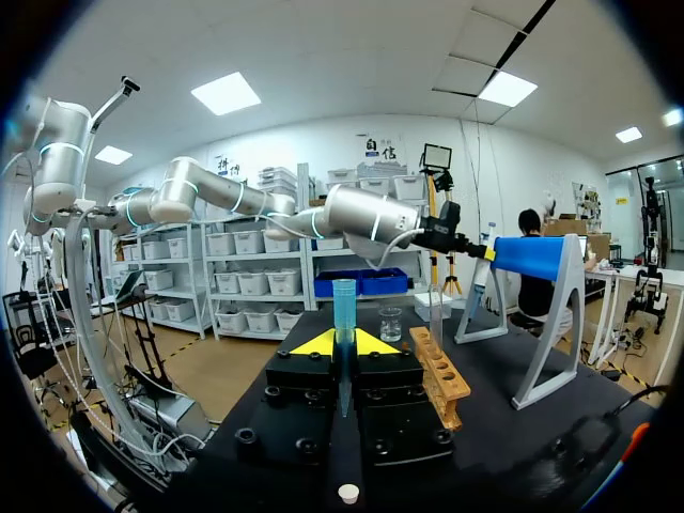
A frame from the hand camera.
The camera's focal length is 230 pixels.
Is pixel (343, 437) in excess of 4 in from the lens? yes
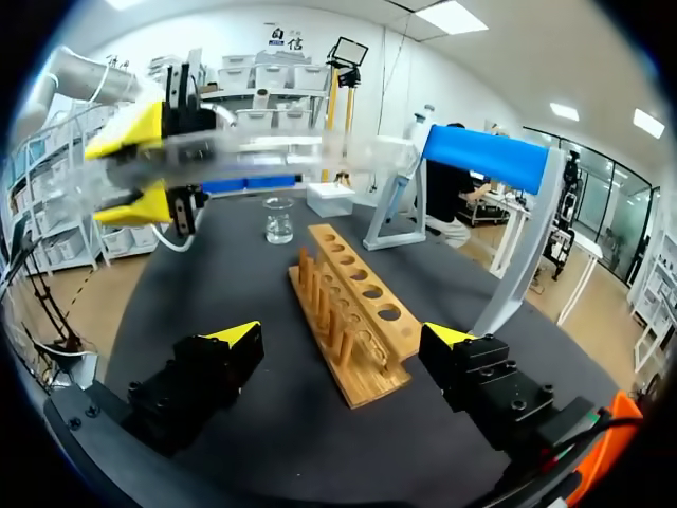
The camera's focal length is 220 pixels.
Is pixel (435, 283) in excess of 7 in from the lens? yes
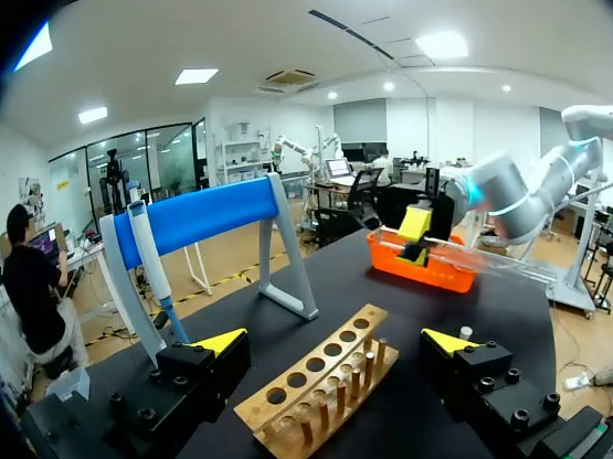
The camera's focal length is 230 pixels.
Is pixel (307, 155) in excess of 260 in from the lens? no
